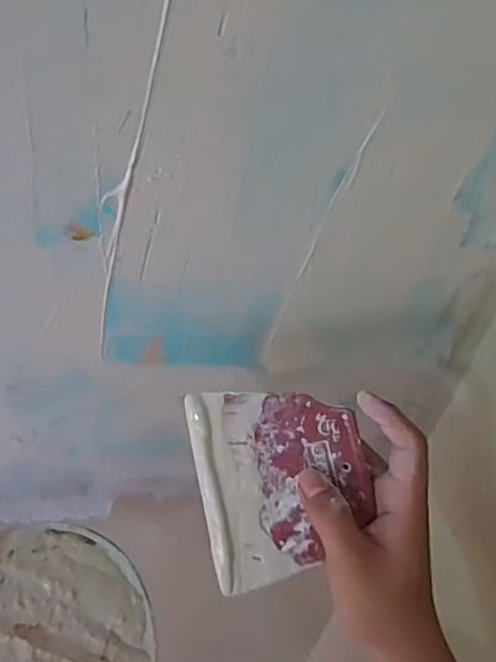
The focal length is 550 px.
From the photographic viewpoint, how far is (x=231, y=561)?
1.190 feet

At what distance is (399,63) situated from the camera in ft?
0.934

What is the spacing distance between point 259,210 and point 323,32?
100 millimetres

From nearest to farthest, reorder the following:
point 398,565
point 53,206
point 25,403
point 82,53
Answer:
1. point 82,53
2. point 53,206
3. point 398,565
4. point 25,403

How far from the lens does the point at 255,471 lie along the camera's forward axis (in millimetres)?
365

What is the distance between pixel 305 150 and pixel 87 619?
1.121ft

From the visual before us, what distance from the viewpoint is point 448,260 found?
0.401 m

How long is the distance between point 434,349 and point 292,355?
0.125 meters

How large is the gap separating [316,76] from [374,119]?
4.6 centimetres

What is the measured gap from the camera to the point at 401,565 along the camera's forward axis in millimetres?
336

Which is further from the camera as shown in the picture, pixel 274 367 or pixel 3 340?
pixel 274 367

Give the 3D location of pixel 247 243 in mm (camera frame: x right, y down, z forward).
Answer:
(-3, -56, 338)

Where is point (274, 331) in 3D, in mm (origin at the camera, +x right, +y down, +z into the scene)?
(16, -3, 408)

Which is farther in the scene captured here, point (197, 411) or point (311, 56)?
point (197, 411)

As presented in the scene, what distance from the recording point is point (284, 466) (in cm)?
36.5

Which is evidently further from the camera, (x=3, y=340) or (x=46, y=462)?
(x=46, y=462)

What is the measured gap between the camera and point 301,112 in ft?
0.938

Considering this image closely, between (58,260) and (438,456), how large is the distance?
0.420 meters

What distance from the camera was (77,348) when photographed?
36.5 cm

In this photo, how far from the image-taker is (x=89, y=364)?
0.381 metres

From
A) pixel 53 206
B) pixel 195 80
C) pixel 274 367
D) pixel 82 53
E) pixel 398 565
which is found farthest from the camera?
pixel 274 367

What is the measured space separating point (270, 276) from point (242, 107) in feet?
0.401

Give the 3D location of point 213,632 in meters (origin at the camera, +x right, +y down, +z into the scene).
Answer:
(-0.092, 0.689, 1.345)
